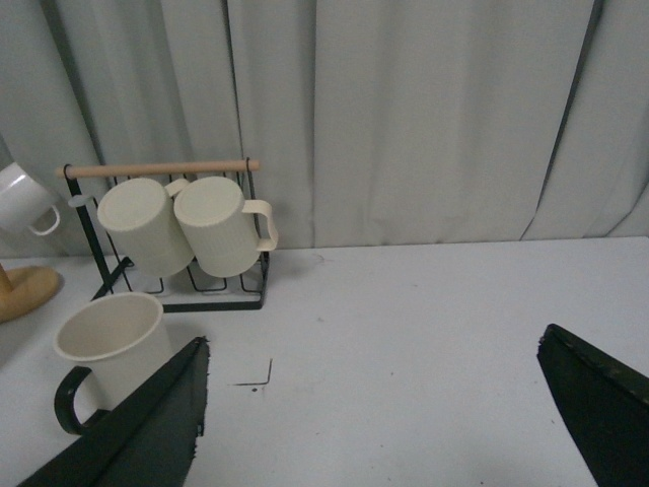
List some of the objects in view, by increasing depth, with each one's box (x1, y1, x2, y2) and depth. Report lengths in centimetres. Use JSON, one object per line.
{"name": "white mug", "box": [54, 292, 173, 410], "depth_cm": 41.8}
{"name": "white mug", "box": [97, 178, 194, 277], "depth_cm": 42.4}
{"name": "white mug", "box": [173, 177, 278, 278], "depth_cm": 42.4}
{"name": "white mug", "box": [0, 162, 61, 236], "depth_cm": 49.3}
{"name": "black metal dish rack", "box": [59, 158, 270, 312], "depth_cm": 54.0}
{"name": "wooden mug stand", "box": [0, 264, 59, 323], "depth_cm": 55.6}

